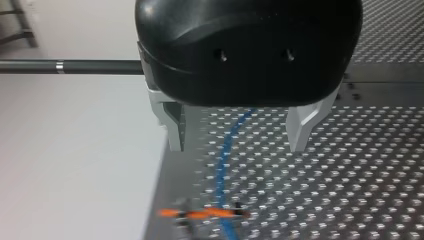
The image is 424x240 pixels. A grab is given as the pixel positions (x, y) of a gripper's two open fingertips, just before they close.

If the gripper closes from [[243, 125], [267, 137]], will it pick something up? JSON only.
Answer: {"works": false, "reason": "finger_hits_object"}

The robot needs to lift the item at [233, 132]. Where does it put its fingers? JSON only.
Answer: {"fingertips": [[231, 122], [248, 129]]}

